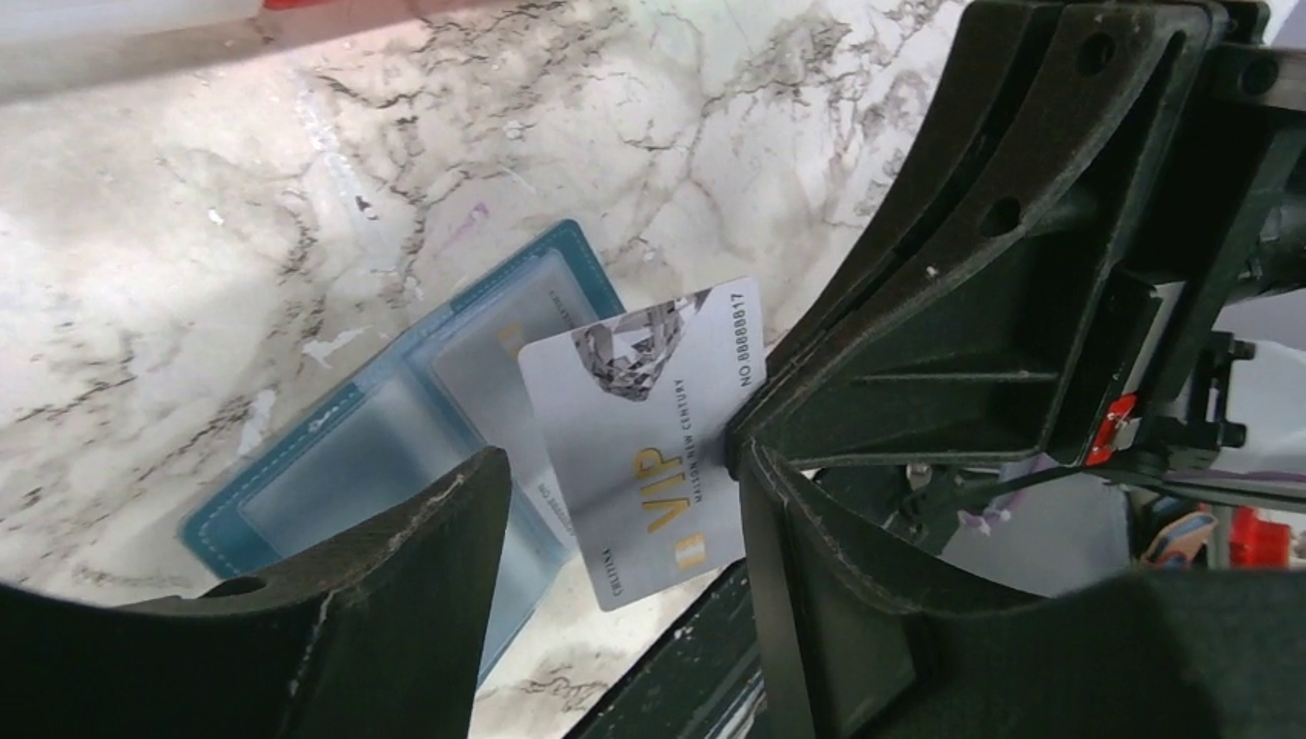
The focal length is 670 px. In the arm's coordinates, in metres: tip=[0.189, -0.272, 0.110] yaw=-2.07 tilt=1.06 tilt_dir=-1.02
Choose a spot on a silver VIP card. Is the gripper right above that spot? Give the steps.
Silver VIP card: pixel (641, 381)
Where the gripper would land: (605, 458)
Offset right in the image ≈ 0.002 m
Offset up in the image ≈ 0.018 m
Image right, in the arm's axes = (cos(yaw), sin(yaw)) = (cos(-2.07), sin(-2.07)) = (-0.479, -0.878)
Image up, in the arm's axes = (-sin(yaw), cos(yaw)) = (0.878, -0.479)
Move = offset right * image right + offset up * image up = 0.002 * (-0.479, -0.878) + 0.018 * (0.878, -0.479) = (0.015, -0.010) m
New position = tip + move = (0.189, -0.272) + (0.015, -0.010) = (0.204, -0.282) m
Length of the move = sqrt(0.015^2 + (-0.010)^2) = 0.018 m
Lined up (within 0.02 m)? 0.018 < 0.02, so yes
